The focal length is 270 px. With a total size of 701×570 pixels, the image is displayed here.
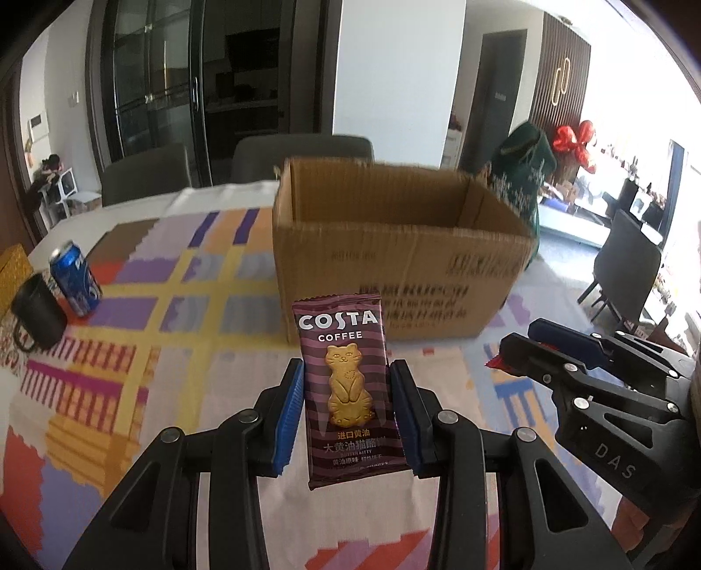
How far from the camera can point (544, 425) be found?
218 millimetres

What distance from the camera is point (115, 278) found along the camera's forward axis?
0.332m

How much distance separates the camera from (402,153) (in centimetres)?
125.3

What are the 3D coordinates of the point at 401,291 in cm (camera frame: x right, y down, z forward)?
(4.6, -0.6, 22.8)

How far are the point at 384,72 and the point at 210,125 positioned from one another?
8.673ft

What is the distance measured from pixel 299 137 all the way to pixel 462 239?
58.1 cm

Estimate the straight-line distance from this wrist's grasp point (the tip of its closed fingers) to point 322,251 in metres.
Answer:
0.092

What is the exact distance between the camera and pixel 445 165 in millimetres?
3125

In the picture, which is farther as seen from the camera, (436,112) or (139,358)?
(436,112)

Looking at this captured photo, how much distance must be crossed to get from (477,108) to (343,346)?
12.152ft

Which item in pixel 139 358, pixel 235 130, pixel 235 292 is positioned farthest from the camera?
pixel 235 130

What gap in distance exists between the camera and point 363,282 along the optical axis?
0.215 metres

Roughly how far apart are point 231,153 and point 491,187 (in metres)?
3.398

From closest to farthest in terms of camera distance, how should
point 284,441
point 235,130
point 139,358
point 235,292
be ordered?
point 284,441 → point 139,358 → point 235,292 → point 235,130

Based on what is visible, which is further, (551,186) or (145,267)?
(551,186)

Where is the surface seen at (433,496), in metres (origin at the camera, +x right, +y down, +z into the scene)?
(0.073, 0.170, 0.176)

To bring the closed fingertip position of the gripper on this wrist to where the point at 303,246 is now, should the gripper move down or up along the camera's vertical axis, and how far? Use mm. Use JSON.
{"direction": "up", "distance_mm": 71}

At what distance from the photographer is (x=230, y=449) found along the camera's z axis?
0.061 metres

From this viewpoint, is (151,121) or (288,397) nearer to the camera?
(288,397)

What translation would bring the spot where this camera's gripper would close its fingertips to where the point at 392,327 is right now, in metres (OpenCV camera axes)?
(0.046, -0.005, 0.138)

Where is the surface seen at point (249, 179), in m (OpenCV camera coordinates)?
(-0.249, -0.301, 0.607)

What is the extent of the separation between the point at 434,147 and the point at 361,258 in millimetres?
1370

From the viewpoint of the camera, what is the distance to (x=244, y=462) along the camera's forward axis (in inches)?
2.25

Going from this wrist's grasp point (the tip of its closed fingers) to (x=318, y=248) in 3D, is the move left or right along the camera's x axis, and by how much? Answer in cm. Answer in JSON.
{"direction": "left", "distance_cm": 2.0}

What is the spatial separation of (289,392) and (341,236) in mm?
117

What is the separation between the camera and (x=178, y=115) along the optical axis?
6.358 ft

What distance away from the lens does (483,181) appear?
13.89 inches
